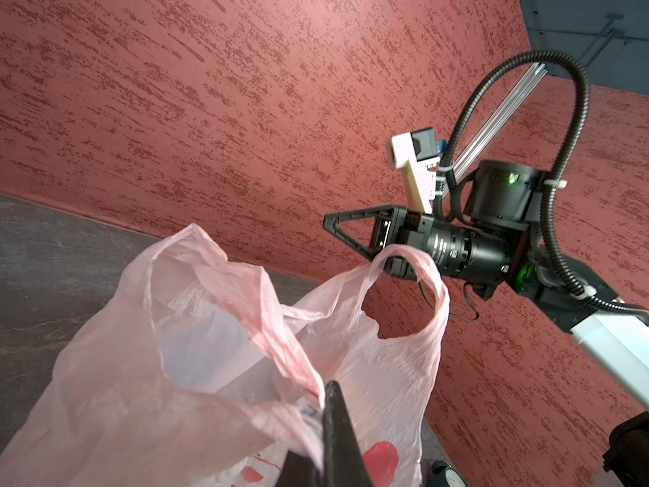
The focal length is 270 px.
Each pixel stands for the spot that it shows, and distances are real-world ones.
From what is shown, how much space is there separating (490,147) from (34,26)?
1122 millimetres

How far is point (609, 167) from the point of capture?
690 mm

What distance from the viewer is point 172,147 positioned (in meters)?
0.582

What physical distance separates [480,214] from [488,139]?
79.1cm

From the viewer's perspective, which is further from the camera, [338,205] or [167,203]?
[338,205]

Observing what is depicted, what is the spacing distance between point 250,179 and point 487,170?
0.543 metres

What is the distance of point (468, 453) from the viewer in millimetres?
748

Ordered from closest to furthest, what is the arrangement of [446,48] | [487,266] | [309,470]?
[309,470]
[487,266]
[446,48]

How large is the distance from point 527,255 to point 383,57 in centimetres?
55.1

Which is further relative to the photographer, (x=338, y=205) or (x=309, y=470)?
(x=338, y=205)

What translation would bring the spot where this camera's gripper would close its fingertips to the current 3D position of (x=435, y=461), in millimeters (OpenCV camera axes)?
(258, 423, 542)

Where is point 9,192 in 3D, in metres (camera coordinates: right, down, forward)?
(-0.595, -0.090, 0.509)

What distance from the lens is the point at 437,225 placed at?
0.955ft

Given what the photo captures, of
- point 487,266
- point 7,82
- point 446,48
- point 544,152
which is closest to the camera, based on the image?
point 487,266

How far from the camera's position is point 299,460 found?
64 millimetres

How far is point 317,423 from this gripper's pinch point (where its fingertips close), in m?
0.021

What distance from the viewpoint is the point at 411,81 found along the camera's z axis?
70.4 centimetres

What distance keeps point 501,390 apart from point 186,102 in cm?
99.5

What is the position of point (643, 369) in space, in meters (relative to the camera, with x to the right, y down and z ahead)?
(0.328, 0.121, 0.284)

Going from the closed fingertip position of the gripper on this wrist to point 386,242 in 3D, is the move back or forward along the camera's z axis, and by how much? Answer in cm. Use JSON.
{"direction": "forward", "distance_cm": 20.6}

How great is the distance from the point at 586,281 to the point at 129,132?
0.744 metres

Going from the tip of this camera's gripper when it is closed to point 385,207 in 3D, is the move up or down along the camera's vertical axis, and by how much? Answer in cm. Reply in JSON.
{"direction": "up", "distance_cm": 8.7}

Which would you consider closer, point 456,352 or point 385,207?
point 385,207

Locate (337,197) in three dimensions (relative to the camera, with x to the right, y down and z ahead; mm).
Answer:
(38, -133, 832)

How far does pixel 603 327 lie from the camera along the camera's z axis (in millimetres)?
285

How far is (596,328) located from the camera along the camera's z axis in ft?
0.940

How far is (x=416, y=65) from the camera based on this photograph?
26.99 inches
